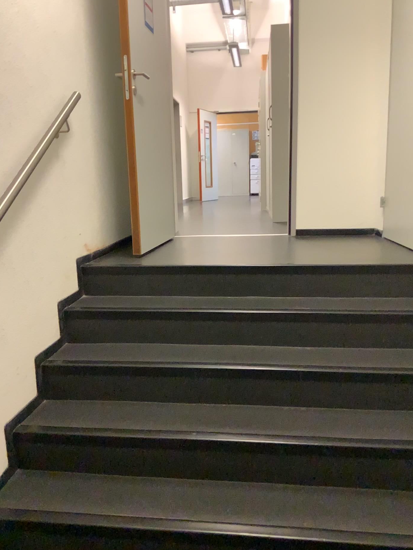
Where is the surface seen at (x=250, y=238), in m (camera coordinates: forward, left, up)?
(3.37, -0.31, 0.26)

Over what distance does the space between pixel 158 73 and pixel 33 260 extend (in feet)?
5.10

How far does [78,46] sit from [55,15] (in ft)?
0.92

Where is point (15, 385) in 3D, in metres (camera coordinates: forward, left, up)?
(1.84, 0.74, -0.43)

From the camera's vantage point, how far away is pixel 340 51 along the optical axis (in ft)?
10.9

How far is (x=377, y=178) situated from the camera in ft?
11.1

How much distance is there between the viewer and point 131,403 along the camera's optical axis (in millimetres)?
2028

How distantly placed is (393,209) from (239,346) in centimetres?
165

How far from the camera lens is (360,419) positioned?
187 centimetres

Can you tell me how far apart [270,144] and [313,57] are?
5.36 feet

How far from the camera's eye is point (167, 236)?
123 inches

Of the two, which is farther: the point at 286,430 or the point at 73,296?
the point at 73,296

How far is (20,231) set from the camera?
1912 mm

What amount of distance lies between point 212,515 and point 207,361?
0.64 m

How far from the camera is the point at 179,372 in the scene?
2.05 meters

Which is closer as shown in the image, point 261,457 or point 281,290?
point 261,457

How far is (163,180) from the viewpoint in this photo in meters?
3.05

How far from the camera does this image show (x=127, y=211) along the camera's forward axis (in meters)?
3.20

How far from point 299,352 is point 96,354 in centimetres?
91

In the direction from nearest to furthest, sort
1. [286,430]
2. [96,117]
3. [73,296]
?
[286,430], [73,296], [96,117]

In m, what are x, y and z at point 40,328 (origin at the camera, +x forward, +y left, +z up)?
(2.09, 0.73, -0.23)

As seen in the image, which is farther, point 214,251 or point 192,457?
point 214,251

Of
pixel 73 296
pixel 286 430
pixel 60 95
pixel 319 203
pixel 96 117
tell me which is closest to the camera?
pixel 286 430
